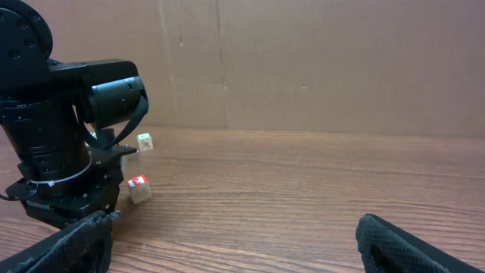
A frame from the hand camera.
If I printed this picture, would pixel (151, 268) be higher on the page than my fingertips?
No.
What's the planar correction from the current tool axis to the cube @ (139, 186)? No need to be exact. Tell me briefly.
You'd move 0.16m to the left and 0.17m down.
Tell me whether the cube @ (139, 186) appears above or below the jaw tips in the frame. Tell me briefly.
The cube @ (139, 186) appears above the jaw tips in the frame.
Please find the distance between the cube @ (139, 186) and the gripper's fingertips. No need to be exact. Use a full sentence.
The gap from the gripper tips to the cube @ (139, 186) is around 0.34m.
